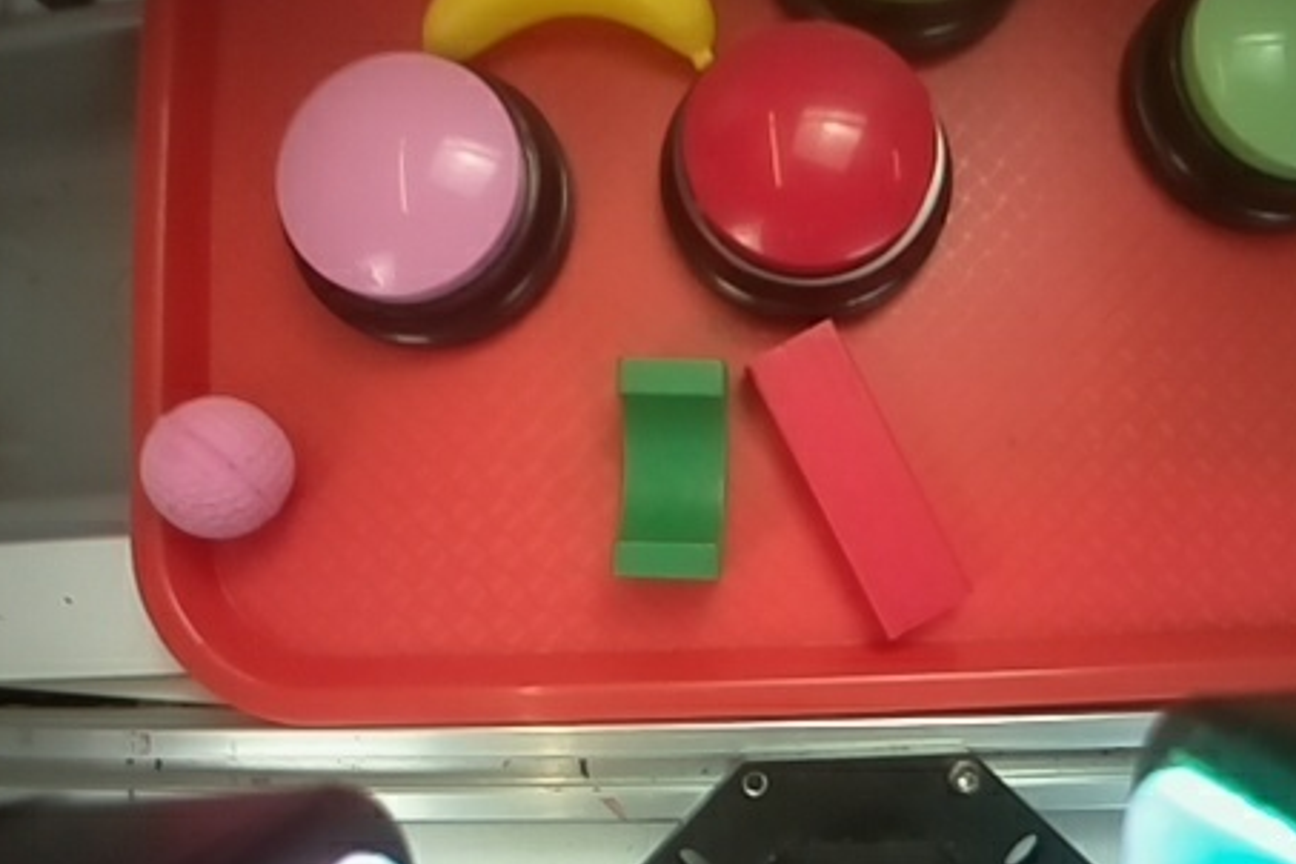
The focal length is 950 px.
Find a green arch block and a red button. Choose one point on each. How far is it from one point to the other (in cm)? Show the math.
Green arch block: at (673, 464), depth: about 27.1 cm
Red button: at (808, 144), depth: about 25.4 cm
Offset across the image: about 9.4 cm
Depth offset = 27.1 - 25.4 = 1.7 cm
Straight-line distance = sqrt(offset across the image^2 + depth offset^2) = sqrt(9.4^2 + 1.7^2) = 9.6 cm
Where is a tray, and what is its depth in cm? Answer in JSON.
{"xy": [1205, 553], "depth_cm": 29.0}
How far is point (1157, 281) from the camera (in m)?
0.294
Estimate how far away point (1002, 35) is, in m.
0.295
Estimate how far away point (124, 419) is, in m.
0.282
